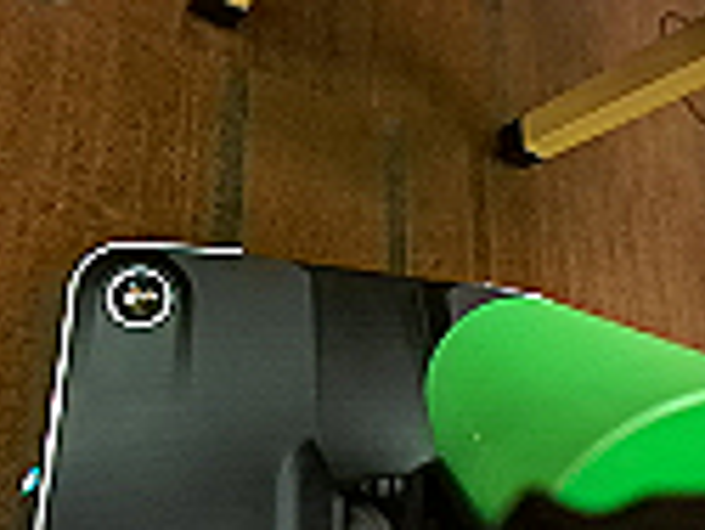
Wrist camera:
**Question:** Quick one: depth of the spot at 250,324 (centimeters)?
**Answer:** 52.0 cm

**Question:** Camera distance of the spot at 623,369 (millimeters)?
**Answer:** 132 mm

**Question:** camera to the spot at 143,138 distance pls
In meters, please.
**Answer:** 0.775 m

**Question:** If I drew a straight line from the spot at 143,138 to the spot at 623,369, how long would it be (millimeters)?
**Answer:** 780 mm

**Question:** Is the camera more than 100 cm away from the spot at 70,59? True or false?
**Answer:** False

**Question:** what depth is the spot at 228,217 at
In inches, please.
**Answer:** 33.1 in

